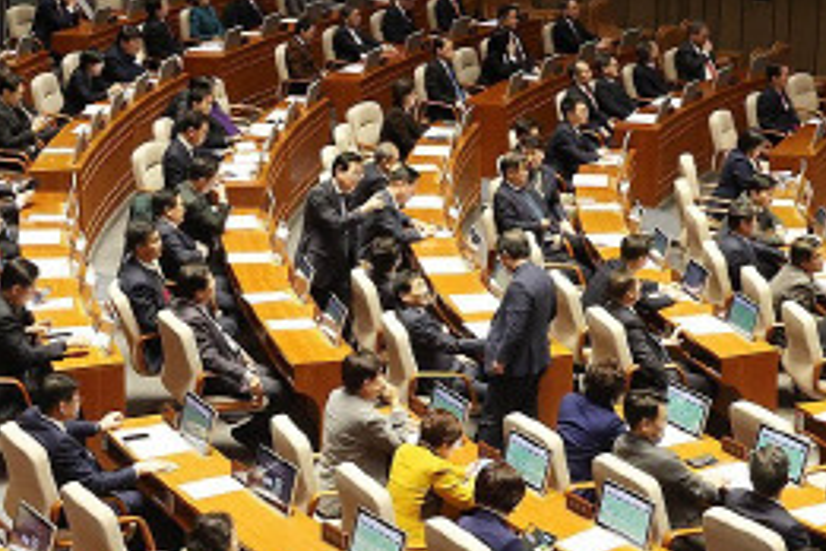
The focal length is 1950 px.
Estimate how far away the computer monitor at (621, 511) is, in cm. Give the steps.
Edge pixels: (597, 503), (652, 527)
Real size ≈ 25.5 cm
Size in the image = √((652 − 597)² + (527 − 503)²) = 60 px
Depth = focal length × real size ÷ size in the image = 1950 × 25.5 ÷ 60 = 828.8 cm
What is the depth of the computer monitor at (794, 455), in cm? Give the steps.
Edge pixels: (759, 429), (811, 469)
Real size ≈ 30.8 cm
Size in the image = √((811 − 759)² + (469 − 429)²) = 66 px
Depth = focal length × real size ÷ size in the image = 1950 × 30.8 ÷ 66 = 910.0 cm
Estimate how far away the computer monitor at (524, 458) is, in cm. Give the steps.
Edge pixels: (531, 435), (531, 489)
Real size ≈ 24.9 cm
Size in the image = 489 − 435 = 54 px
Depth = focal length × real size ÷ size in the image = 1950 × 24.9 ÷ 54 = 899.2 cm
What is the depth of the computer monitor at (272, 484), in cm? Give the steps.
Edge pixels: (247, 473), (293, 502)
Real size ≈ 23.6 cm
Size in the image = √((293 − 247)² + (502 − 473)²) = 54 px
Depth = focal length × real size ÷ size in the image = 1950 × 23.6 ÷ 54 = 852.2 cm
